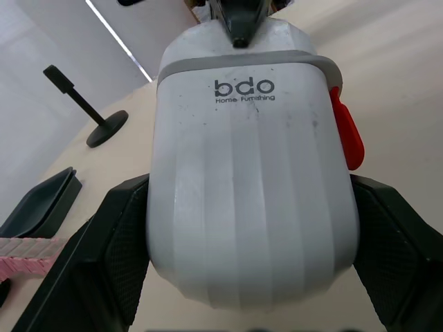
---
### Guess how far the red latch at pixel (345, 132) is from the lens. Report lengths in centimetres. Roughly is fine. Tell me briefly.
About 10 cm from the camera.

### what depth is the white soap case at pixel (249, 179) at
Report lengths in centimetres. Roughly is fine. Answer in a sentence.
The camera is 7 cm from the white soap case at pixel (249, 179).

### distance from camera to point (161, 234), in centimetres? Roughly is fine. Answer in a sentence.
It's roughly 7 cm from the lens.

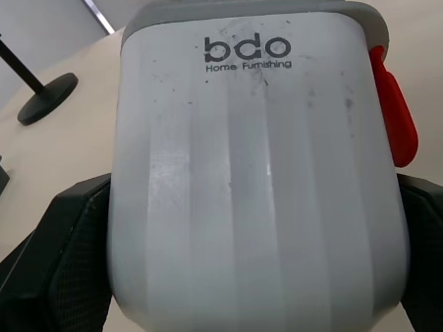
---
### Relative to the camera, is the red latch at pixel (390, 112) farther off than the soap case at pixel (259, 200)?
Yes.

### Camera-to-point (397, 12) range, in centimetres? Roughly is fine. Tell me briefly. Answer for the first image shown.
About 26 cm from the camera.

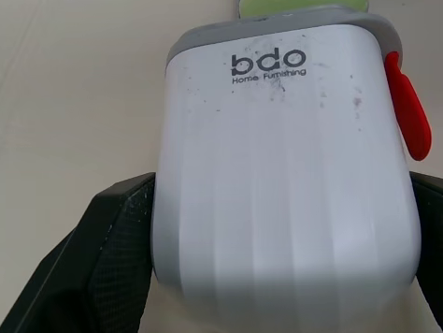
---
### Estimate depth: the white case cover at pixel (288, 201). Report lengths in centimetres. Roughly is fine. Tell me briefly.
Approximately 7 cm.

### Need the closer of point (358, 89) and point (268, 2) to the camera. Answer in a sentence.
It's point (358, 89).

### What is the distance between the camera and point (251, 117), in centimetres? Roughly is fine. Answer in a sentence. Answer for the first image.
It's roughly 8 cm from the lens.

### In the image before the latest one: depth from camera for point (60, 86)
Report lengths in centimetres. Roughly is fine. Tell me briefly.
51 cm or so.

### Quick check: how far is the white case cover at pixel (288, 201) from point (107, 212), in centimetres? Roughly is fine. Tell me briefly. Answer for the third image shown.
4 cm

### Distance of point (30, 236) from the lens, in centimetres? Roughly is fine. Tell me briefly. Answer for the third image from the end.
Maybe 30 cm.

